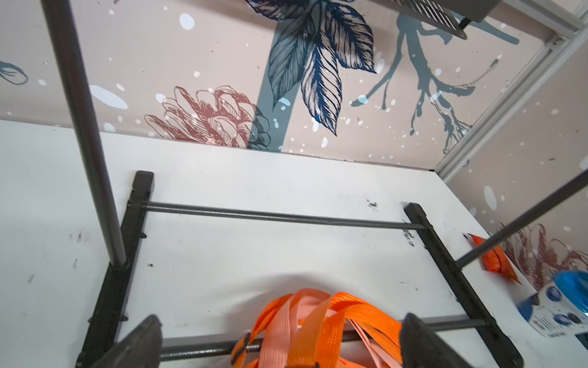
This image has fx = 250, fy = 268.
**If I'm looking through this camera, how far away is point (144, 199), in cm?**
36.5 cm.

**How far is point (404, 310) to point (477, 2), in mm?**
438 mm.

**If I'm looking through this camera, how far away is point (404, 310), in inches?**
17.0 in.

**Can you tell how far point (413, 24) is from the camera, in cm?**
53.2 cm.

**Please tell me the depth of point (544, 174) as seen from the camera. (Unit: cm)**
64.3 cm.

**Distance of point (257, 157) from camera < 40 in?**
Yes.

